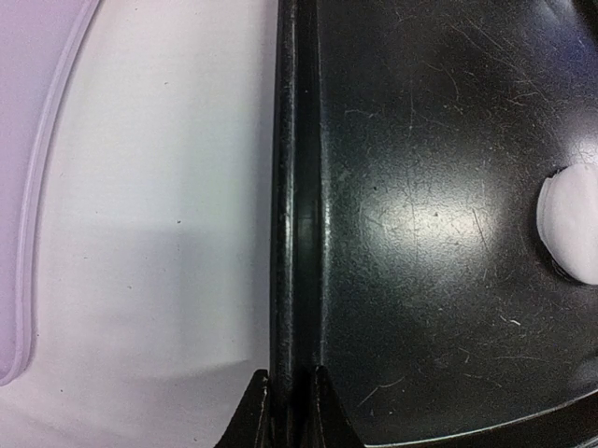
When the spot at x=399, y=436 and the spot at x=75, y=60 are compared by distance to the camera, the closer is the spot at x=399, y=436.
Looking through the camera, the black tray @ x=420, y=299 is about 10.3 centimeters away.
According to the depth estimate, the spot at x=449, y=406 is 9.8 centimeters from the camera.
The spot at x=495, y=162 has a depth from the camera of 10.8 centimeters.
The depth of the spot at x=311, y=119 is 10.8 centimeters.
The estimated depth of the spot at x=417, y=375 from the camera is 10.0 centimeters.
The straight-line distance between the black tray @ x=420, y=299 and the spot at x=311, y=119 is 7.4 centimeters.
